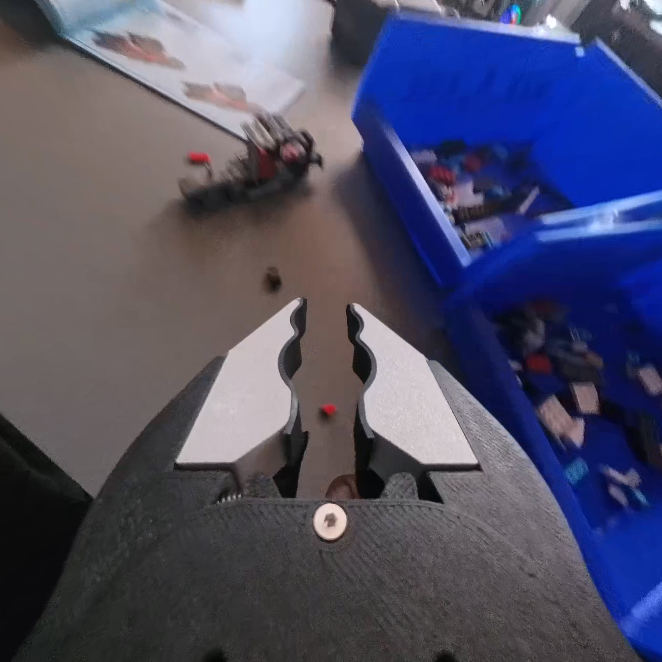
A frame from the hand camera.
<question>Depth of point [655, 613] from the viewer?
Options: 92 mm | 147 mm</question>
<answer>147 mm</answer>
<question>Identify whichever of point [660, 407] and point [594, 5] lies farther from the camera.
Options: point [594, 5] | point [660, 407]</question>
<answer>point [594, 5]</answer>
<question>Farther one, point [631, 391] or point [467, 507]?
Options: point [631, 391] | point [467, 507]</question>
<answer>point [631, 391]</answer>
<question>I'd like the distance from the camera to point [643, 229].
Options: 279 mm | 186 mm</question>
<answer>186 mm</answer>
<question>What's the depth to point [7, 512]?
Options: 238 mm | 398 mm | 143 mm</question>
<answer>143 mm</answer>
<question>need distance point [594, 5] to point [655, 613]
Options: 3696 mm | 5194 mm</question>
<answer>3696 mm</answer>
